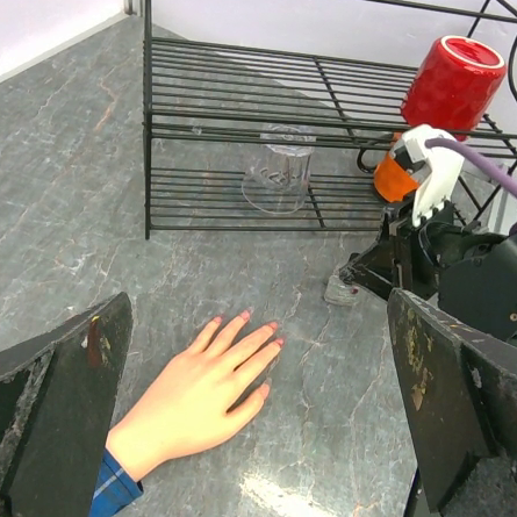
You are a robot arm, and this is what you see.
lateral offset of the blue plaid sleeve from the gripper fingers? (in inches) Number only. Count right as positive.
-4.2
